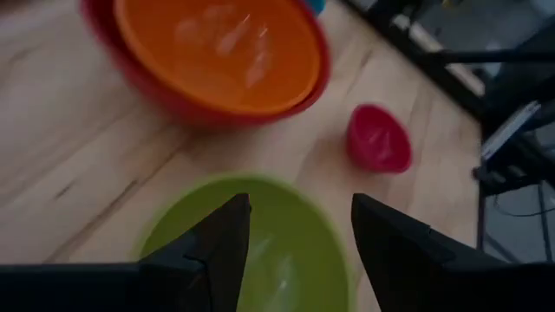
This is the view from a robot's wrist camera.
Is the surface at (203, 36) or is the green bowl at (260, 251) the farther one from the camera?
the surface at (203, 36)
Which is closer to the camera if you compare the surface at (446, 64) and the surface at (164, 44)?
the surface at (164, 44)
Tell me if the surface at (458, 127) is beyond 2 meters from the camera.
no
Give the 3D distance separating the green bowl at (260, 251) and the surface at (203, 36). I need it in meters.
0.268 meters
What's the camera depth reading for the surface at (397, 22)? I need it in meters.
0.644 meters
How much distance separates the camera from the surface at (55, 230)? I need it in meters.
0.241 meters
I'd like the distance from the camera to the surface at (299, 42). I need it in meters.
0.357 meters
